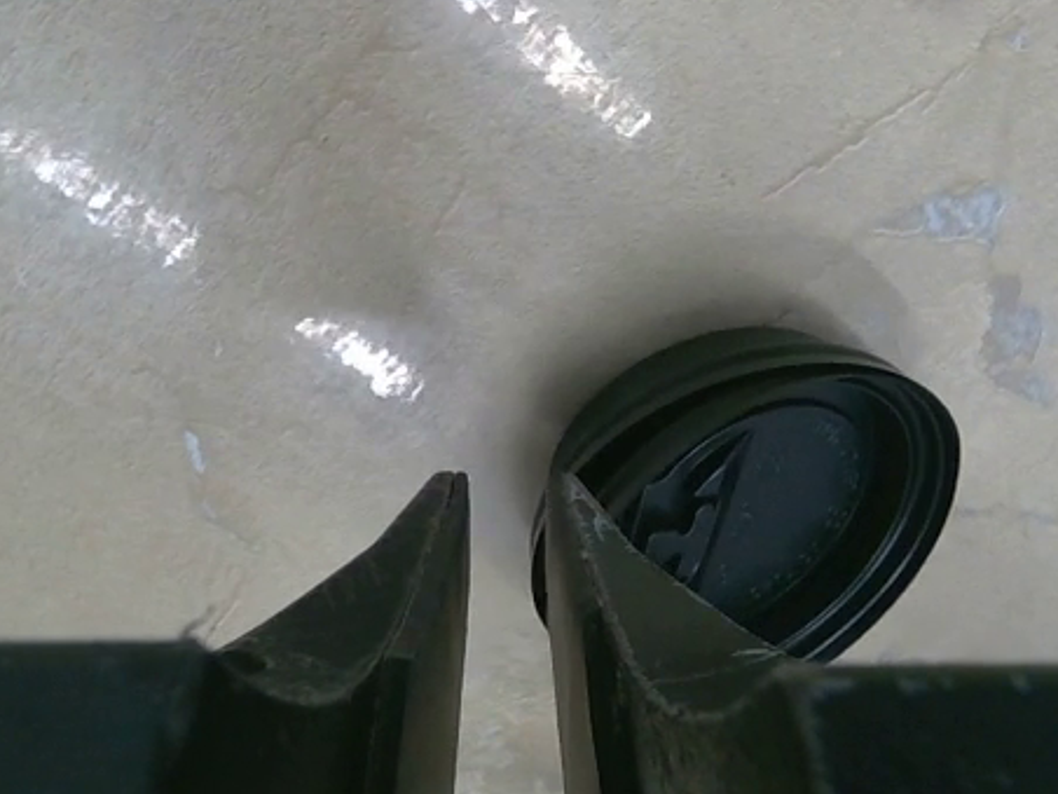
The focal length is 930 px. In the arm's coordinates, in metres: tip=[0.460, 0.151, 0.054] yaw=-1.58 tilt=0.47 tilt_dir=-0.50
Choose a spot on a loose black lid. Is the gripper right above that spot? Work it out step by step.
Loose black lid: at (778, 497)
Where the gripper would land: (462, 385)
Error right in the picture ≈ 0.064 m
Error up in the picture ≈ -0.026 m
Picture right, in the arm's axes = (cos(yaw), sin(yaw)) = (cos(-1.58), sin(-1.58)) = (-0.009, -1.000)
Picture up, in the arm's axes = (-sin(yaw), cos(yaw)) = (1.000, -0.009)
Move = error right × picture right + error up × picture up = 0.064 × (-0.009, -1.000) + (-0.026) × (1.000, -0.009) = (-0.027, -0.064) m
Goal = tip + move = (0.460, 0.151) + (-0.027, -0.064) = (0.433, 0.087) m
Distance to move = √((-0.027)² + (-0.064)²) = 0.069 m
Lined up (within 0.02 m)? 0.069 ≥ 0.02, so no
